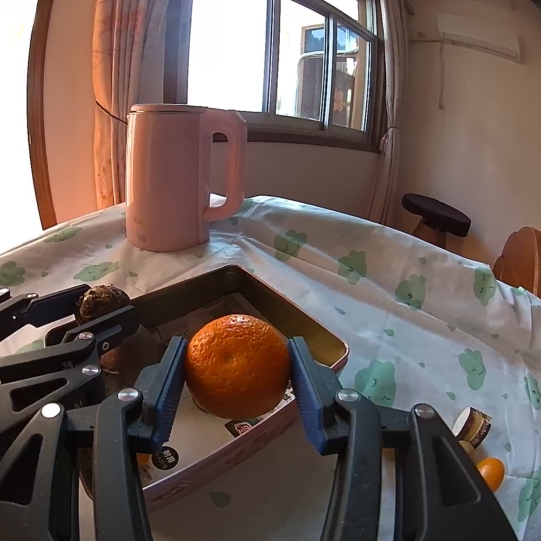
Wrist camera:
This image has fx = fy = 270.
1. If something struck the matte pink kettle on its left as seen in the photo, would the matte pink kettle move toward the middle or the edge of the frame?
The middle
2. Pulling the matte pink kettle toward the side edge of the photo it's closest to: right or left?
Left
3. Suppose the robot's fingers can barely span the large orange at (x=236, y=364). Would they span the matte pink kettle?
No
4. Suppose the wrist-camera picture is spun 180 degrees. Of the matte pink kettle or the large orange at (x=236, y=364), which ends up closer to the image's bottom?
The matte pink kettle
